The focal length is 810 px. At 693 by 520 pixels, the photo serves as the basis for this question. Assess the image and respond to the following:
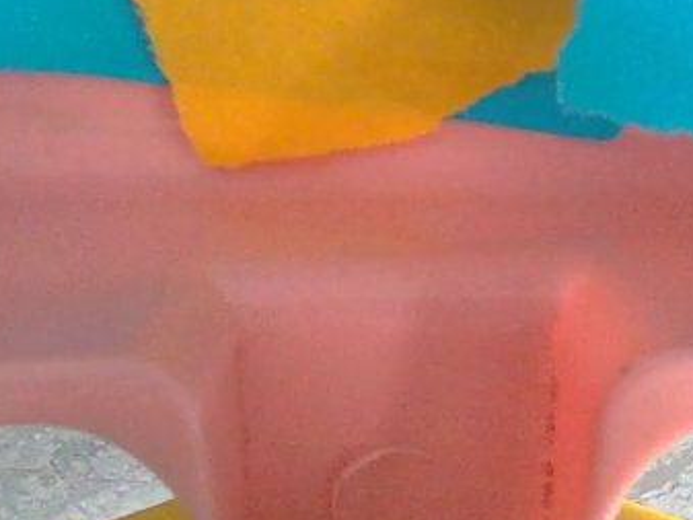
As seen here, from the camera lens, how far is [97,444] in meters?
0.146

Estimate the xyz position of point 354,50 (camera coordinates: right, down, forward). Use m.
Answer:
(0.001, -0.017, 0.065)

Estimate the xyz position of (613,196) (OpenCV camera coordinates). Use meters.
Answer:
(0.021, -0.005, 0.061)

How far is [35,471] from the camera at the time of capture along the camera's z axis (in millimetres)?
148

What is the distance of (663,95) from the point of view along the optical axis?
62mm

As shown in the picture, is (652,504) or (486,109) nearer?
(486,109)

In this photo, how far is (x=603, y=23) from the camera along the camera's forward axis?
0.061m

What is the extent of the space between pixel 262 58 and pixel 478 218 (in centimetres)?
2.2

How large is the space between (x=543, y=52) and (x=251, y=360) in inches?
1.33

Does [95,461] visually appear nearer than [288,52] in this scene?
No

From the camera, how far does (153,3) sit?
0.065m

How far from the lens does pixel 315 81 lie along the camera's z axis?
0.066 metres

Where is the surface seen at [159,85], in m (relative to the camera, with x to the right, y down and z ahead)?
(-0.016, -0.015, 0.070)

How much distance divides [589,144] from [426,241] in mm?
18

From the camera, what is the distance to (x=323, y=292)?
5.4 cm

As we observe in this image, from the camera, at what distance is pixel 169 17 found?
66 millimetres

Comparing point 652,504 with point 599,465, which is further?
point 652,504

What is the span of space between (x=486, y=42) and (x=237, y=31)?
0.020m

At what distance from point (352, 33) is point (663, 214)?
0.093ft

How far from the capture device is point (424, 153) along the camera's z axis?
0.066 metres

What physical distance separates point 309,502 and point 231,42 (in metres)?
0.036
